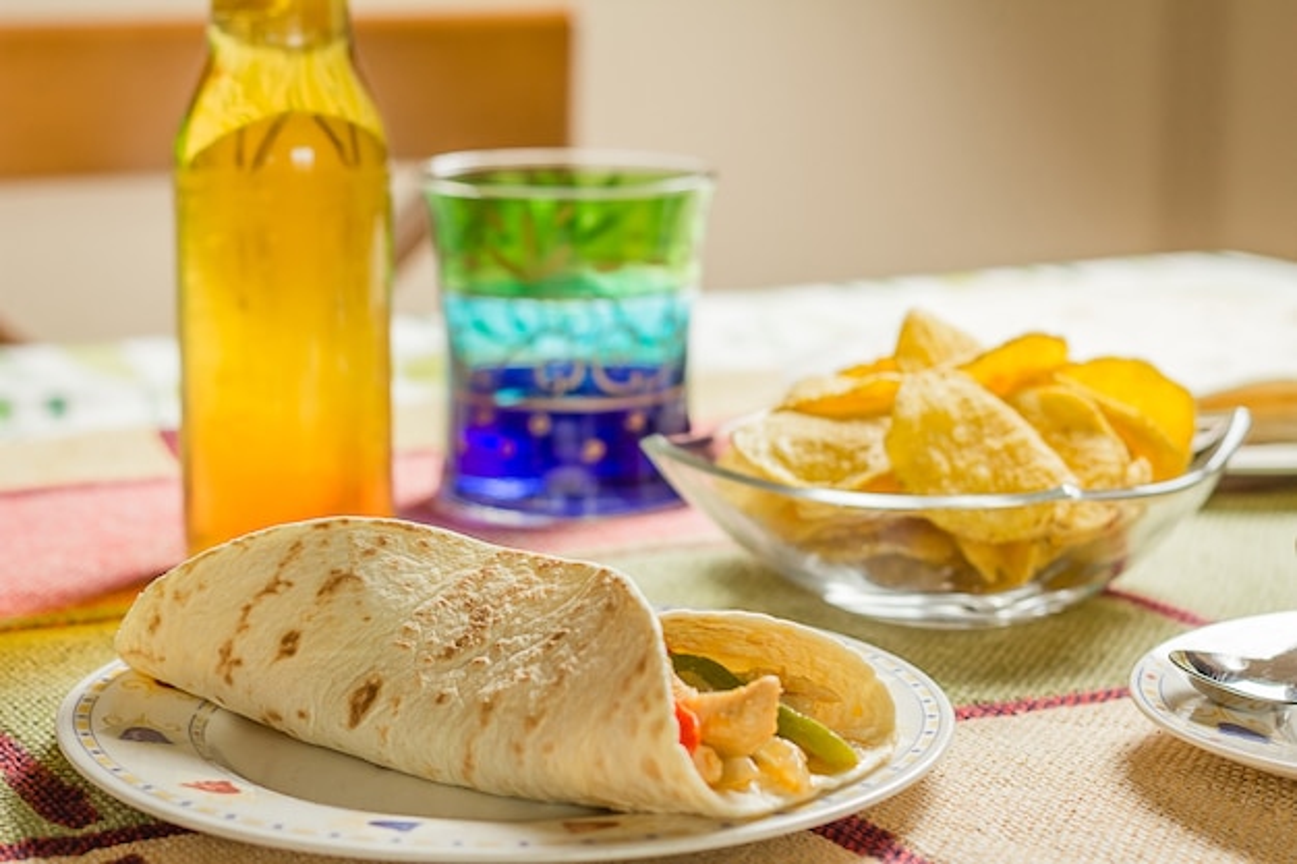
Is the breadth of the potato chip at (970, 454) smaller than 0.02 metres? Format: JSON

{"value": false}

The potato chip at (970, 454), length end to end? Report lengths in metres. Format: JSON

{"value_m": 0.054}

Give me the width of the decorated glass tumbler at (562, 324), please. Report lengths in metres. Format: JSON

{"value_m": 0.076}

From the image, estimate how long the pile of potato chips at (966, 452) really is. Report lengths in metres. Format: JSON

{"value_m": 0.127}

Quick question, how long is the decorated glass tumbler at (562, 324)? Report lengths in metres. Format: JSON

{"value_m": 0.117}

